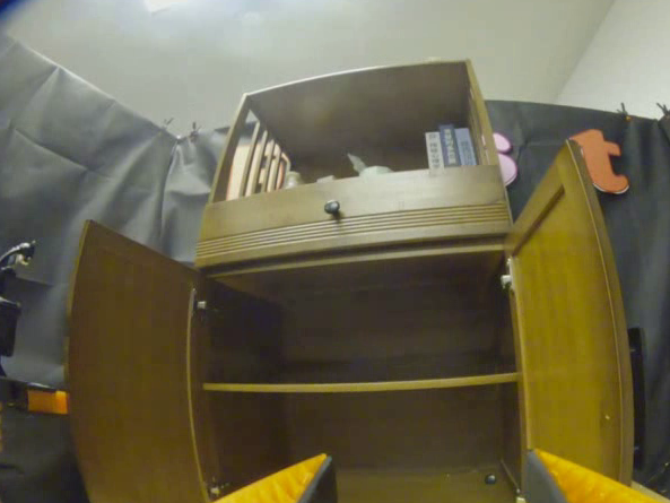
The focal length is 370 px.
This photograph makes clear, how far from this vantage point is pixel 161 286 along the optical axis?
560 mm

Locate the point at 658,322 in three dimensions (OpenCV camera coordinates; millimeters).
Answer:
(922, 198, 716)

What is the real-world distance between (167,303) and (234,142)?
0.513 metres

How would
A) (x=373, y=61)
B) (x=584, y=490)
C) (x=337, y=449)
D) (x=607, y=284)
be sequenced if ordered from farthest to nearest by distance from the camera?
(x=373, y=61) > (x=337, y=449) > (x=607, y=284) > (x=584, y=490)

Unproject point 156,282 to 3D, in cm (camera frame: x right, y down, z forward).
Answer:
(-30.2, 4.3, 55.2)

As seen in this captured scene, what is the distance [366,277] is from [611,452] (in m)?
0.572

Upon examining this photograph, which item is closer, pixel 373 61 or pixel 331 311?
pixel 331 311

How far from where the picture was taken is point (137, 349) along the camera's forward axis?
0.477m

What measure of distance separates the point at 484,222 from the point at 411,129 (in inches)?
25.57

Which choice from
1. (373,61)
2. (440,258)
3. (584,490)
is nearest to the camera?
(584,490)

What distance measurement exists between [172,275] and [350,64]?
1985mm

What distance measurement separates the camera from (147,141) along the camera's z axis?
47.80 inches

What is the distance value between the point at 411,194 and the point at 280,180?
2.068ft

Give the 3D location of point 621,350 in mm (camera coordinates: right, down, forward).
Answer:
(193, 72, 180)

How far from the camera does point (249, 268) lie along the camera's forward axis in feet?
2.146

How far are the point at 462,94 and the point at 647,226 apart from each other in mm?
757

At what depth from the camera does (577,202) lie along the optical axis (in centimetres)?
25.5

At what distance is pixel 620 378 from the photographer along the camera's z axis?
0.172 meters

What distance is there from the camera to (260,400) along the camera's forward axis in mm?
736

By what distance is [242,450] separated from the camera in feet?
1.999

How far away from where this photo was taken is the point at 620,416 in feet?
0.529

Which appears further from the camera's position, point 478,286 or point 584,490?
point 478,286

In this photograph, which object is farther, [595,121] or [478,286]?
[595,121]
